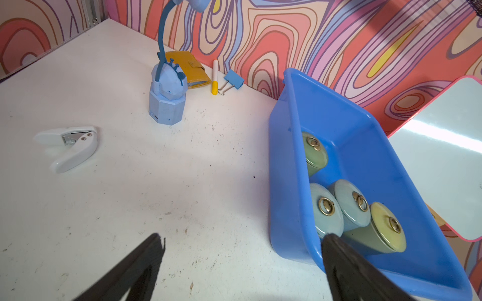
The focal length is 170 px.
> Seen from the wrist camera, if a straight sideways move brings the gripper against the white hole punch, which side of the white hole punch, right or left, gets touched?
Right
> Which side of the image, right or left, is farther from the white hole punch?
Right
